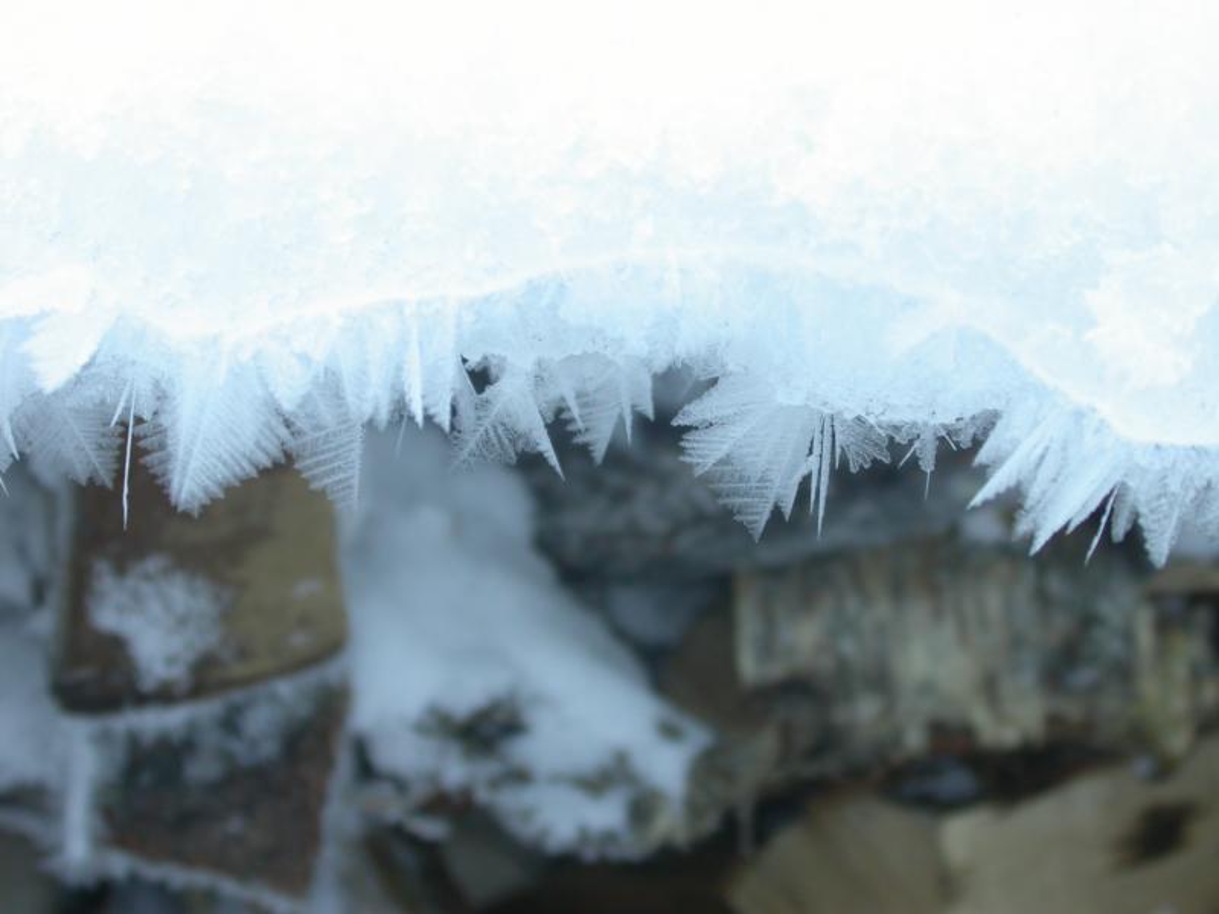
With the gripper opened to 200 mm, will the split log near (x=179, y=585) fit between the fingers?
Yes
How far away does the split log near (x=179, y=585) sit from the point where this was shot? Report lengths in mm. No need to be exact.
633 mm
